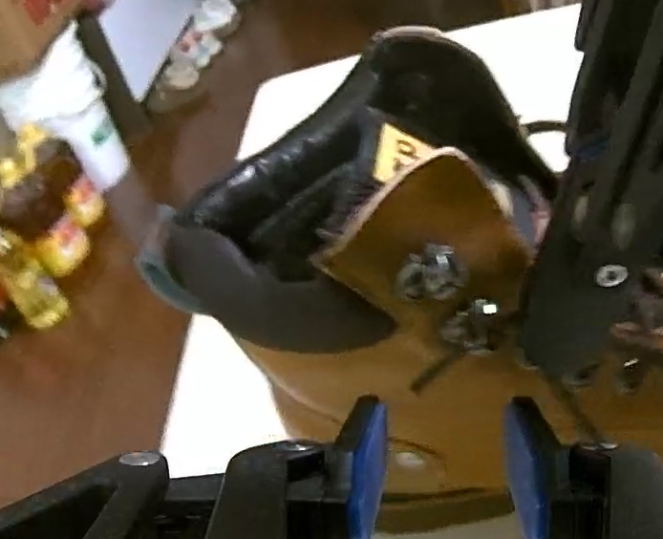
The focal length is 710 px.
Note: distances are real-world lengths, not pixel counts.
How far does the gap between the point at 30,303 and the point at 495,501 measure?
1.650 meters

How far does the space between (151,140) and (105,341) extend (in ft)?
2.795

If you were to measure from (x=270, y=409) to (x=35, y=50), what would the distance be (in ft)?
5.815

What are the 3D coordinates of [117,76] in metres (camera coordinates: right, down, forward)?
(-0.695, -0.599, 2.164)

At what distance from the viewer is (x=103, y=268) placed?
1.826 m

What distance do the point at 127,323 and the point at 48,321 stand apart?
0.270 m

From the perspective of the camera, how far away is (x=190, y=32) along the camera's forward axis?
8.475ft

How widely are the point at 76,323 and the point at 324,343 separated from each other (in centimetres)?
166.9

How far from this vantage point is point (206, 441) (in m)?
0.361

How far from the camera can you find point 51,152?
5.913 ft

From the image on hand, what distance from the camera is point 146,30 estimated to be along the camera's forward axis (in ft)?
7.630

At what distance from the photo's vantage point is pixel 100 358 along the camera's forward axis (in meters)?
1.572

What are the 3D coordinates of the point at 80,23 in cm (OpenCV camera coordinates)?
(-79.9, -74.3, 204.1)

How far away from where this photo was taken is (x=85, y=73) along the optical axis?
2005 mm

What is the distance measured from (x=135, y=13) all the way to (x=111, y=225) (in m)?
0.794

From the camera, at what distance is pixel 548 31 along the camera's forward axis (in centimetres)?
58.8

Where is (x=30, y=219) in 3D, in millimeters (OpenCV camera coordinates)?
(-766, -118, 1696)

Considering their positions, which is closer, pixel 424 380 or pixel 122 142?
pixel 424 380

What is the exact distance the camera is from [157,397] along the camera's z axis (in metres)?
1.429
